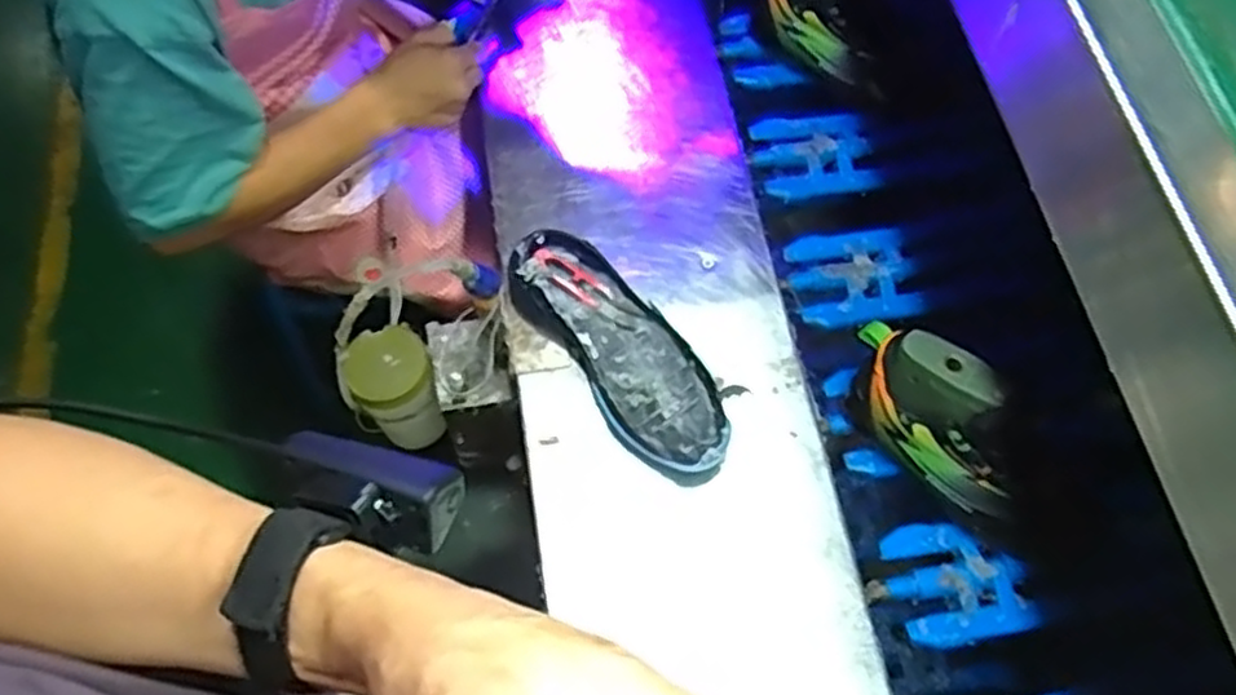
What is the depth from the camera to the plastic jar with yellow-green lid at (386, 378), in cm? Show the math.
Opposite edges: (387, 325), (418, 450)
Real size across the line of sight ≈ 11.8 cm
Apparent size = √((418 − 387)² + (450 − 325)²) = 129 px
Focal length ≈ 870 px
Depth = focal length × real size / apparent size = 870 × 11.8 / 129 = 79.6 cm
